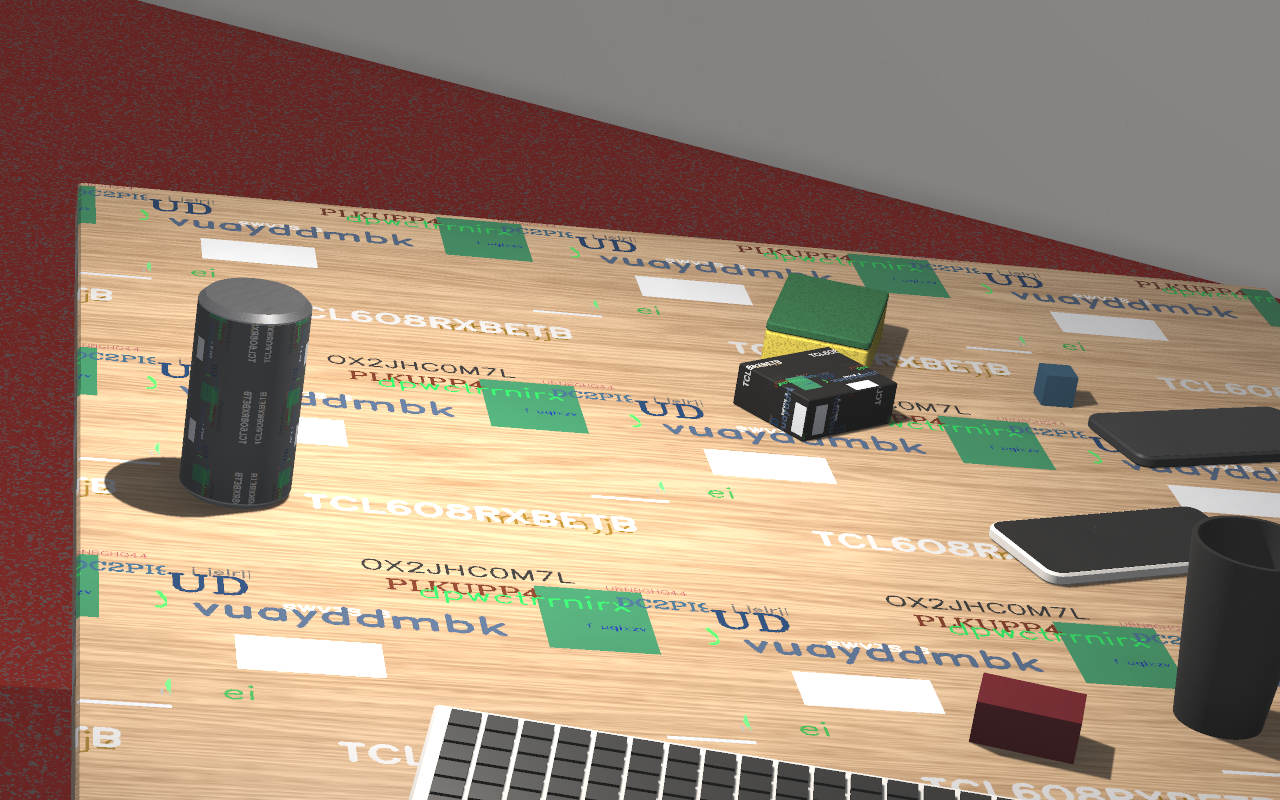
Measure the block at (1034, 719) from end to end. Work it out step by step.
True span ≈ 5.7 cm
Opposite edges: (976, 707), (1080, 729)
Apparent span = √((1080 - 976)² + (729 - 707)²) = 106 px
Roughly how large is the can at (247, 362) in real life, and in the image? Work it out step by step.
True span ≈ 13.3 cm
Opposite edges: (232, 507), (257, 279)
Apparent span = √((257 - 232)² + (507 - 279)²) = 229 px
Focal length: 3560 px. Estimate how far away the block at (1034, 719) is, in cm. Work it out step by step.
Depth = focal length · true span / apparent span = 3560 · 5.7 / 106 = 191.4 cm
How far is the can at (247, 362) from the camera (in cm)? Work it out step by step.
Depth = focal length · true span / apparent span = 3560 · 13.3 / 229 = 206.8 cm
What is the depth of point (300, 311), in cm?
203.9
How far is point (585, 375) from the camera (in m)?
2.344
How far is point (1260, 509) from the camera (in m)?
2.297
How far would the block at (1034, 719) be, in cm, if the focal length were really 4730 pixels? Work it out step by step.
Depth = focal length · true span / apparent span = 4730 · 5.7 / 106 = 254.3 cm
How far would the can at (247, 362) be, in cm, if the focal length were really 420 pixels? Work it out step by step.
Depth = focal length · true span / apparent span = 420 · 13.3 / 229 = 24.4 cm
